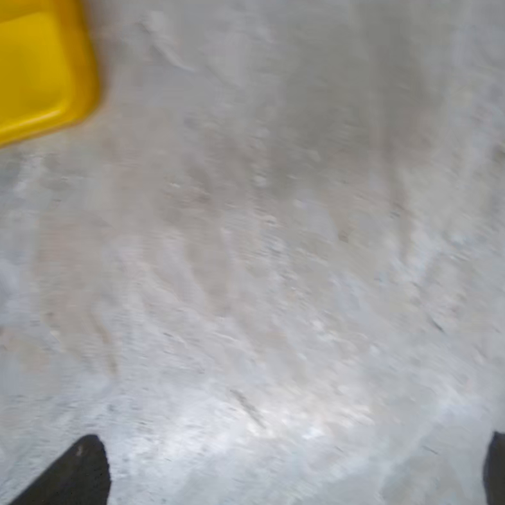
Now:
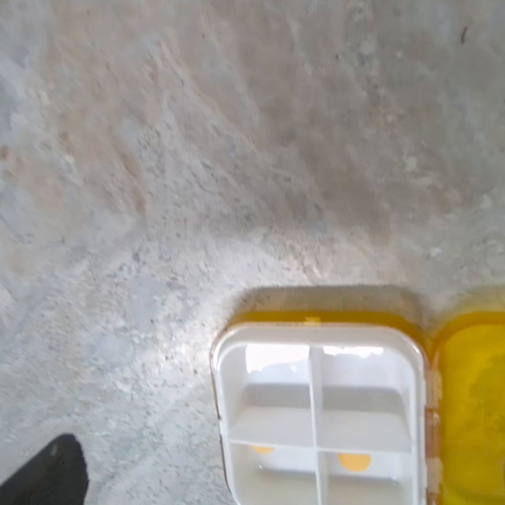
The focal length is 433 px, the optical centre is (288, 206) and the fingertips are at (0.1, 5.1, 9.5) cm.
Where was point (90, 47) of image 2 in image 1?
[71, 249]
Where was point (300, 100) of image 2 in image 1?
[233, 283]
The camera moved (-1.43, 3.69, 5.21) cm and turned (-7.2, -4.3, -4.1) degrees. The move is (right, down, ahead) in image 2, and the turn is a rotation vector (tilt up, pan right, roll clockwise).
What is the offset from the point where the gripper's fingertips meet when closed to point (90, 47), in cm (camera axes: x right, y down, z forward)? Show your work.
Same point in image 1: (71, 249)
Lens distortion: small, but non-square pixels can throw off triangulation
Estimated depth ~ 14.6 cm
Right of the camera ~ -6.7 cm
Down from the camera ~ -5.0 cm
From the fingertips = (right, down, depth) - fingertips = (-6.7, -5.0, 14.6) - (0.1, 5.1, 9.5) = (-6.8, -10.1, 5.1) cm
Would the fingertips close on that exact spot? no
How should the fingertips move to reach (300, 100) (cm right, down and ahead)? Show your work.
Same point in image 1: (233, 283)
Lens distortion: small, but non-square pixels can throw off triangulation
Estimated depth ~ 13.6 cm
Right of the camera ~ 0.4 cm
Down from the camera ~ -3.1 cm
From the fingertips = (right, down, depth) - fingertips = (0.4, -3.1, 13.6) - (0.1, 5.1, 9.5) = (0.3, -8.2, 4.1) cm
Would the fingertips close on that exact spot? no
